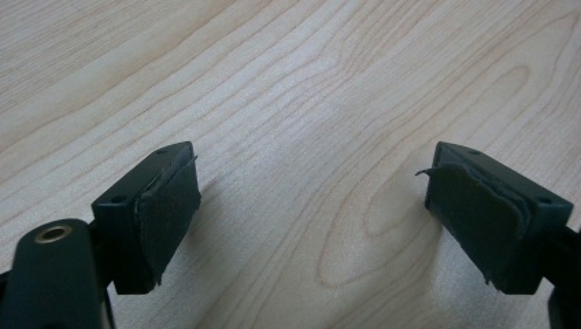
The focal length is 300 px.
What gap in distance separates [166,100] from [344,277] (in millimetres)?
98

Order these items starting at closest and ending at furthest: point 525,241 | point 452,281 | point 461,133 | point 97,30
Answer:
point 525,241 → point 452,281 → point 461,133 → point 97,30

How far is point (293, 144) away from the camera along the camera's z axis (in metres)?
0.12

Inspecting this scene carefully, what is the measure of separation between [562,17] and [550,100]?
5.3 cm

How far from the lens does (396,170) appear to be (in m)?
0.11

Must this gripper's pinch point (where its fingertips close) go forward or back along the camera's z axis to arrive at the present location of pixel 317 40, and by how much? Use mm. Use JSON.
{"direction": "forward", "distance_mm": 25}

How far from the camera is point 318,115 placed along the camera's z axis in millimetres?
120

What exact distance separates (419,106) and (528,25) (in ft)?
0.24

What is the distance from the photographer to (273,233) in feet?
0.33

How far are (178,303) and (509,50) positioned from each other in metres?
0.17

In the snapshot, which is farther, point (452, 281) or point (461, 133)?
point (461, 133)

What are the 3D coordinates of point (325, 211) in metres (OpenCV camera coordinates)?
(0.012, 0.016, 0.104)

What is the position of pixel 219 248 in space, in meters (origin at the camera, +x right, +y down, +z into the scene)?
(-0.024, 0.028, 0.099)

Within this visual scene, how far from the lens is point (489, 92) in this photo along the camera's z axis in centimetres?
12.2

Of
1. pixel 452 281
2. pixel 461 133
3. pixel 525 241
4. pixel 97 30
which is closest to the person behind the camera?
pixel 525 241

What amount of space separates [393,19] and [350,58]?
33mm

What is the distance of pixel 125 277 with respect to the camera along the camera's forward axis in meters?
0.07

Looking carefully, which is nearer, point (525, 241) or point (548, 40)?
point (525, 241)

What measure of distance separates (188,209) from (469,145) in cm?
10.4

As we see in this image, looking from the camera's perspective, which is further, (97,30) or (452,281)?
(97,30)

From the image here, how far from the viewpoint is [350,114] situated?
12.0 cm

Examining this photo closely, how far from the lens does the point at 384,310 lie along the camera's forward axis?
0.09m

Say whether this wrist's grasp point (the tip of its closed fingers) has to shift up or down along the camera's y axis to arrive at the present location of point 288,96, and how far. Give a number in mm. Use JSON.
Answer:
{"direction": "up", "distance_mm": 30}

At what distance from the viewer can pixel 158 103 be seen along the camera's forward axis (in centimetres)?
12.3

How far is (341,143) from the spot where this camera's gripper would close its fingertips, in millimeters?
14

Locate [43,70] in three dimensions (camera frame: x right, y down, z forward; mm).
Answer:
(-110, -42, 131)

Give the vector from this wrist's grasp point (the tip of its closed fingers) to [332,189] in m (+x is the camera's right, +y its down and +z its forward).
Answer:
(0.005, 0.007, -0.005)
